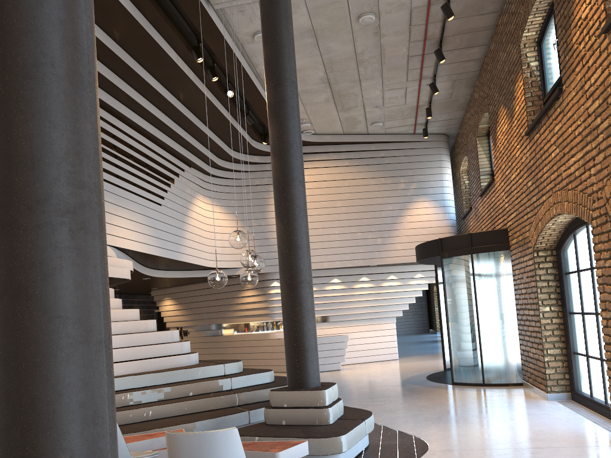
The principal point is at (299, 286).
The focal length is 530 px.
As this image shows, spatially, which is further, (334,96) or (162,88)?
(334,96)

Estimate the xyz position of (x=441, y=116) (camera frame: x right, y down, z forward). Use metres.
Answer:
(3.50, -4.18, 12.98)

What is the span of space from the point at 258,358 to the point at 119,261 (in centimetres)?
683

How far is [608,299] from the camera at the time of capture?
5455mm

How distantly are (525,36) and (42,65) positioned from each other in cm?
768

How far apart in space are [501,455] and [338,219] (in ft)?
31.3

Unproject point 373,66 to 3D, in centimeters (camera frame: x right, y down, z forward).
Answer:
(142, -419, 1004)

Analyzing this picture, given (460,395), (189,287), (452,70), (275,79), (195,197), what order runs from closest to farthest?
(275,79)
(460,395)
(452,70)
(195,197)
(189,287)

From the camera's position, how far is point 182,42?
835cm

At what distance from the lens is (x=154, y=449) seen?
5408mm

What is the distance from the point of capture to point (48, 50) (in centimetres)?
156

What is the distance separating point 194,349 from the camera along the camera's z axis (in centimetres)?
1642

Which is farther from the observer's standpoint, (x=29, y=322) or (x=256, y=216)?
(x=256, y=216)

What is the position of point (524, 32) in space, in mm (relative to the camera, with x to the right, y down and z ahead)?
(3149, -3552, 7370)

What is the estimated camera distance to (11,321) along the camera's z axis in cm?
148

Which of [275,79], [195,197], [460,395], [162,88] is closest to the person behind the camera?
[275,79]

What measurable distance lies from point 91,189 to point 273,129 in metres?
4.61

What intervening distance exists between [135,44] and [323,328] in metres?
9.36

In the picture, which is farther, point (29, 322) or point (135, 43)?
point (135, 43)

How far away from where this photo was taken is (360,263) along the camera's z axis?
13.9 meters

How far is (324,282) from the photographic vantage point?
14491mm

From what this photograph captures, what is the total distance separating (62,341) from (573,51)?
6032mm

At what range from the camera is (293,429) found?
17.8 feet
